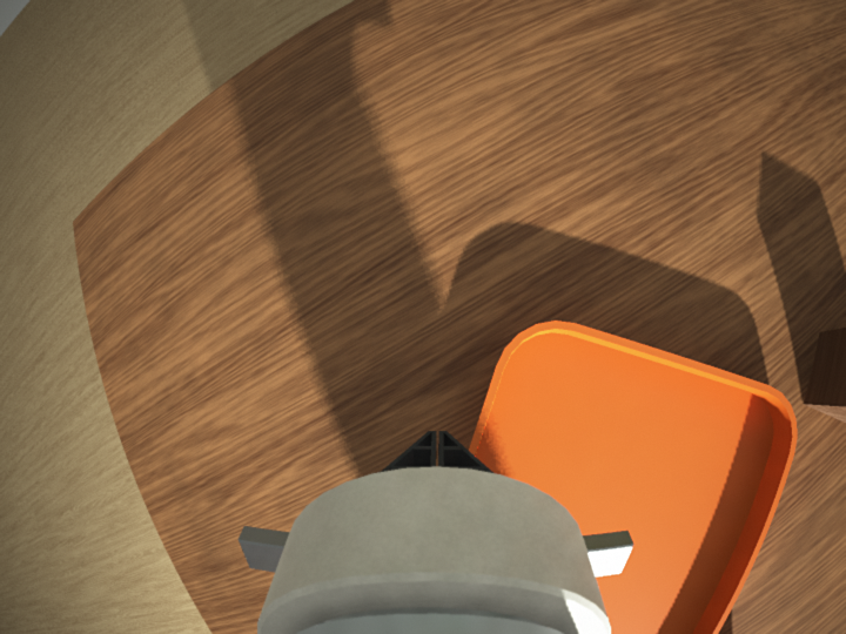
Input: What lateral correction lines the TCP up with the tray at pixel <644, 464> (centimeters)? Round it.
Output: Right by 10 cm
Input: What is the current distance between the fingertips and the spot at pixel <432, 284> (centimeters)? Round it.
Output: Roughly 9 cm
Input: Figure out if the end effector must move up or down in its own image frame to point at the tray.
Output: Down
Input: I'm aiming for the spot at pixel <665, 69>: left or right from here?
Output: Right
